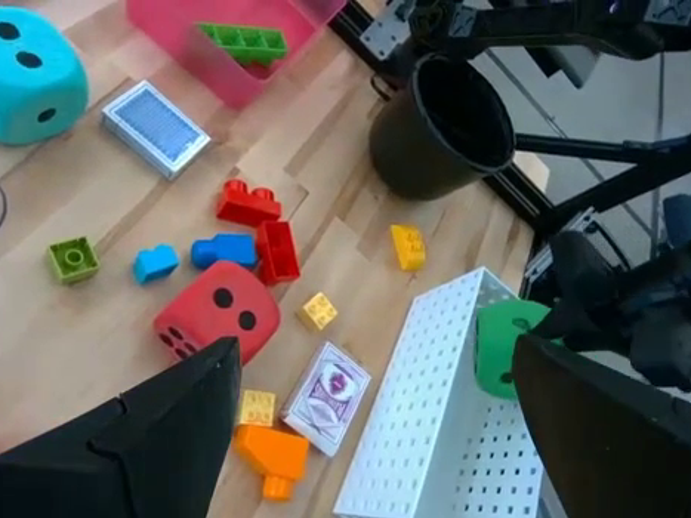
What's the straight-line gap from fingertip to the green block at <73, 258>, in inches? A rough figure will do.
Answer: 15 in away.
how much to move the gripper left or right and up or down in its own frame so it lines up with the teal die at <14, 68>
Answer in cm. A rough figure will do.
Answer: In the tool frame, pointing the fingers straight at the teal die at <14, 68> calls for a shift of 27 cm to the left and 8 cm up.
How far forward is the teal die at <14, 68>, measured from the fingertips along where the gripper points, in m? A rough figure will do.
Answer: 0.31 m ahead.
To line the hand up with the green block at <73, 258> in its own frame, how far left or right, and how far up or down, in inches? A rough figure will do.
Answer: It's 9 in to the left and 3 in down in the gripper's frame.
